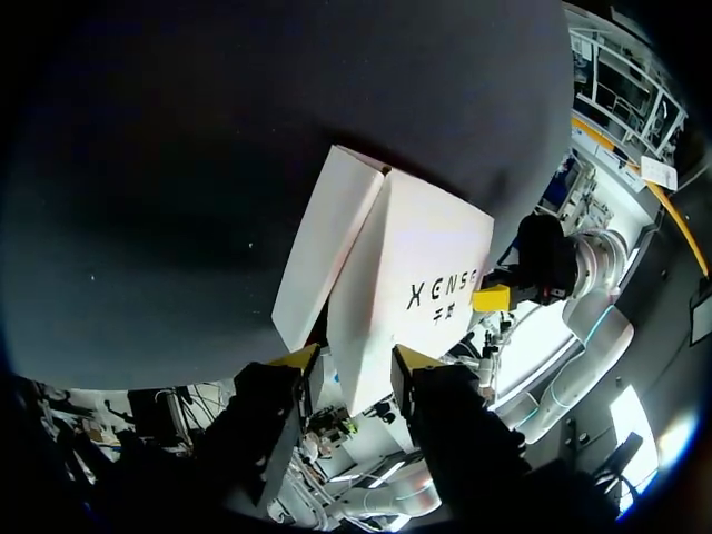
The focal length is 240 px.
closer to camera (the spot at pixel 287,325 vs the spot at pixel 555,317): spot at pixel 287,325
depth at the spot at pixel 290,119 (cm): 9
depth at the spot at pixel 510,225 (cm): 47
distance from camera to the spot at pixel 243,244 (cm): 12
